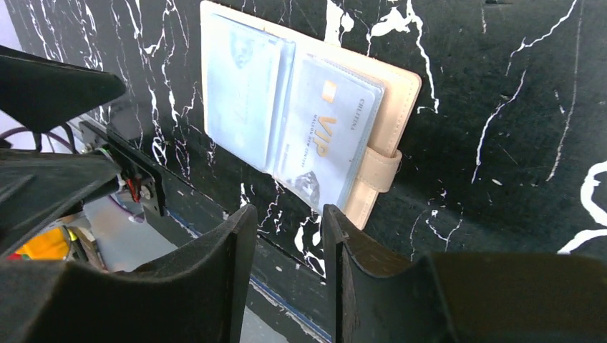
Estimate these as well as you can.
From the camera's perspective, does the silvery-grey credit card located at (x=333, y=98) sit right or left of the hand?
right
would moving the card holder located at (x=315, y=61) left put more distance between it and the gripper?
No.
If the gripper moves 3 in forward, will its fingertips overshoot the silvery-grey credit card?
Yes.
